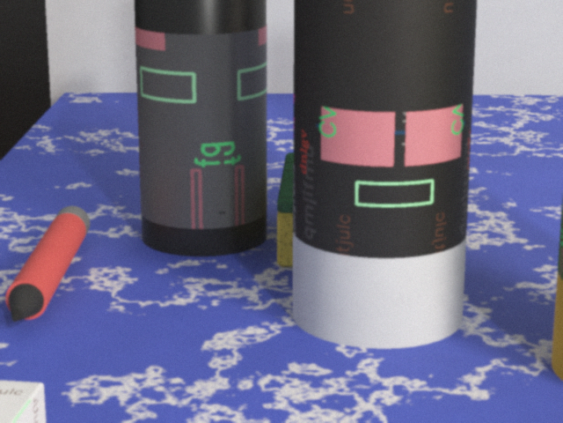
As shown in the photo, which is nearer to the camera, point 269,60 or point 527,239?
point 527,239

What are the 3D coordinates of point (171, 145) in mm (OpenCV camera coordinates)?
(-55, -33, 627)

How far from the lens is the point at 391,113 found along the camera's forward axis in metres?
0.499

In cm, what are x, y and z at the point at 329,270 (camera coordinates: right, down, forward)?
(2.0, 2.5, 52.7)

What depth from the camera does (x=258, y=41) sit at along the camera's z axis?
627mm

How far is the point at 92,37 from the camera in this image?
102.8 centimetres

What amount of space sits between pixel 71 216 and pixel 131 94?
1.306 ft

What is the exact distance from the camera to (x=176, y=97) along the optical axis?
0.619 meters

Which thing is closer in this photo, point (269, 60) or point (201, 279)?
point (201, 279)

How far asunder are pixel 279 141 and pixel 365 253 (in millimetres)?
369

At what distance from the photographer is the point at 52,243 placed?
604mm

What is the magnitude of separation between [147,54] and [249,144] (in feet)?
0.223

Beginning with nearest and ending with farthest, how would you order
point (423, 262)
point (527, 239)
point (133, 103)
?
point (423, 262) < point (527, 239) < point (133, 103)

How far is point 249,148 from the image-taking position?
0.636 meters

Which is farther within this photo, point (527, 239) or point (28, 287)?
point (527, 239)

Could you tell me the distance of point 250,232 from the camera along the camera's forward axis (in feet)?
2.131

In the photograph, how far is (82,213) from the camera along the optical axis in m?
0.659

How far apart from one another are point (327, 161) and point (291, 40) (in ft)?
1.723

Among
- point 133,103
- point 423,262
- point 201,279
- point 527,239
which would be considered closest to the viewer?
point 423,262

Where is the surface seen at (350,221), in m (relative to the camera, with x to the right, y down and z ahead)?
(0.028, 0.004, 0.515)

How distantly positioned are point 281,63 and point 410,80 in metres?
0.542

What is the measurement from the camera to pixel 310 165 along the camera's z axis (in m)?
0.522

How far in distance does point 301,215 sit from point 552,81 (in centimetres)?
55.0
